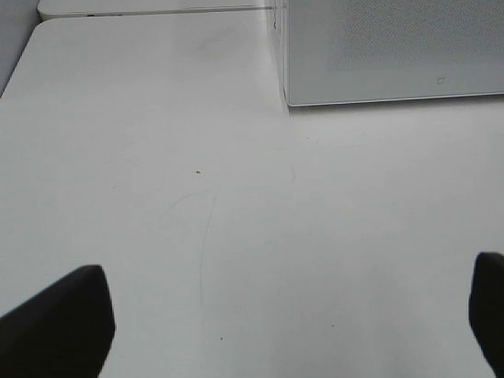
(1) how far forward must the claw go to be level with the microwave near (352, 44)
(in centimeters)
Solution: 39.2 centimetres along the approach axis.
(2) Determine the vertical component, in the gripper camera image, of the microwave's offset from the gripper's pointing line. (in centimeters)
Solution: Move 4.4 centimetres up.
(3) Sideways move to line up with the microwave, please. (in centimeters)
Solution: About 6.8 centimetres to the right.
